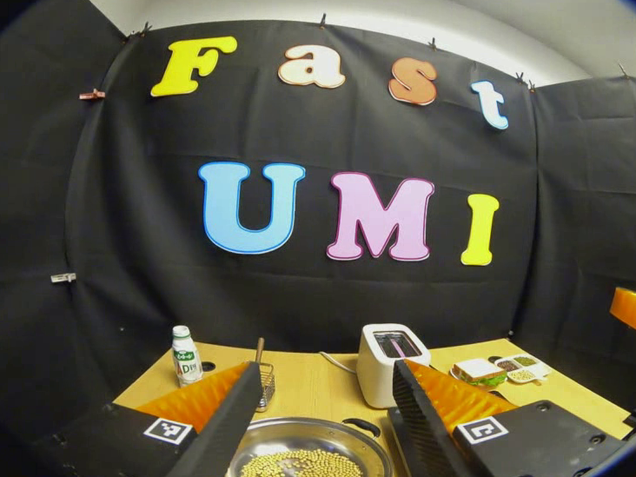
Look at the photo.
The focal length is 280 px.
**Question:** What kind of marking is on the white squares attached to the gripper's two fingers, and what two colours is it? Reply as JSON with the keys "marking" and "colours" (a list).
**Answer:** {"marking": "square fiducial tag", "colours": ["black", "white"]}

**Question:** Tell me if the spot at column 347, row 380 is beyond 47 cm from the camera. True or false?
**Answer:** true

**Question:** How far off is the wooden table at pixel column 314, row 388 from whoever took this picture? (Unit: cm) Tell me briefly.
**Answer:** Depth: 60.1 cm.

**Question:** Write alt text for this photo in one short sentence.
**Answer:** A gripper faces a table with food and kitchen items, in front of a black curtain decorated with colourful letters.

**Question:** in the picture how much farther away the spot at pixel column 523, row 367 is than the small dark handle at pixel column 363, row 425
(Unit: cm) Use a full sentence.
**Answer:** The spot at pixel column 523, row 367 is farther by 9.1 cm.

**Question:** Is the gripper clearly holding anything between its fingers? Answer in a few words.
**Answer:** No, nothing clearly held

